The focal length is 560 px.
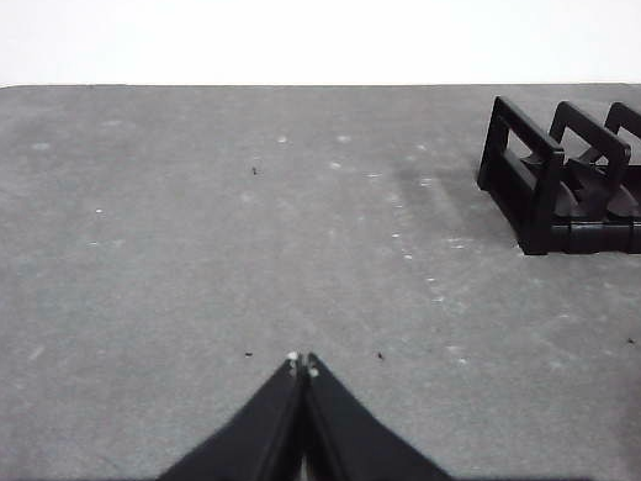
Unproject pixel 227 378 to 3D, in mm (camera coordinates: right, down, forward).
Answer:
(-48, 71, 285)

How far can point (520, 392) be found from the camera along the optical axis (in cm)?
28.7

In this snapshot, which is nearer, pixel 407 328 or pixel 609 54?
pixel 407 328

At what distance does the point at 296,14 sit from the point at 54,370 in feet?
1.857

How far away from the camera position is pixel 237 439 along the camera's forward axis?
0.290ft

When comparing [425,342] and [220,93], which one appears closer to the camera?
[425,342]

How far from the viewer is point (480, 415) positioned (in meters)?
0.273

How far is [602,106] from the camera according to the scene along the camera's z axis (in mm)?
708

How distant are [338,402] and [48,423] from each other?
0.208m

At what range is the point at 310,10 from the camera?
715 millimetres

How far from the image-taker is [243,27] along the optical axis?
716 mm

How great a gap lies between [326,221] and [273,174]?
0.096 m

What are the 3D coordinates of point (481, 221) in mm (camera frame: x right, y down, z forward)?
(125, -15, 440)

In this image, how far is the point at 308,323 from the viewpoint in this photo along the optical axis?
325 mm

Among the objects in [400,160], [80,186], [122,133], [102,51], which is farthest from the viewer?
[102,51]

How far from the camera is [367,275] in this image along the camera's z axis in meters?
0.370

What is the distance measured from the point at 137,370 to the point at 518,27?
681 mm

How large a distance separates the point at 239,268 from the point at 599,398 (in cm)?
22.1

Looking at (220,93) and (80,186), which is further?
(220,93)

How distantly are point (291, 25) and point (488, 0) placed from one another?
0.828ft

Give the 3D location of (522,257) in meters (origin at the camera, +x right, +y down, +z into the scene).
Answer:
(0.141, 0.012, 0.397)

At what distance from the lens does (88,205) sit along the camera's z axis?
0.438 m

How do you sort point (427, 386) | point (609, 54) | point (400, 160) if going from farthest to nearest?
point (609, 54) > point (400, 160) > point (427, 386)
